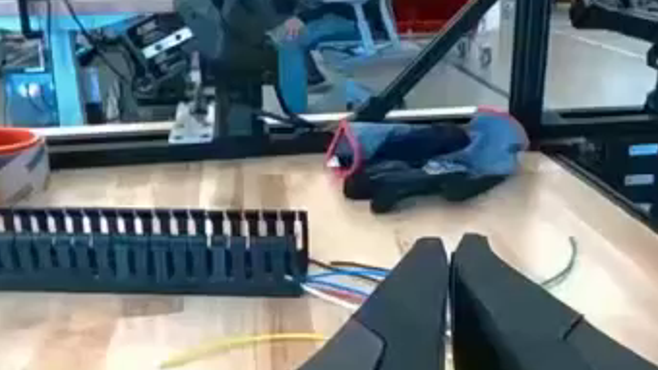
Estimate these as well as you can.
Checking point (x=335, y=175) against point (x=326, y=231), the one with less depth is point (x=326, y=231).
Checking point (x=537, y=254) against point (x=376, y=93), the one with less depth is point (x=537, y=254).
Checking point (x=91, y=111) against point (x=424, y=117), the one with less depth is point (x=424, y=117).
Taking depth into account, point (x=227, y=252) and point (x=376, y=93) are 13.5 inches apart.
The estimated depth of point (x=227, y=252) from the camera is 18.6 inches.
The actual distance between point (x=326, y=231) and point (x=537, y=254) is close to 7.0 inches.
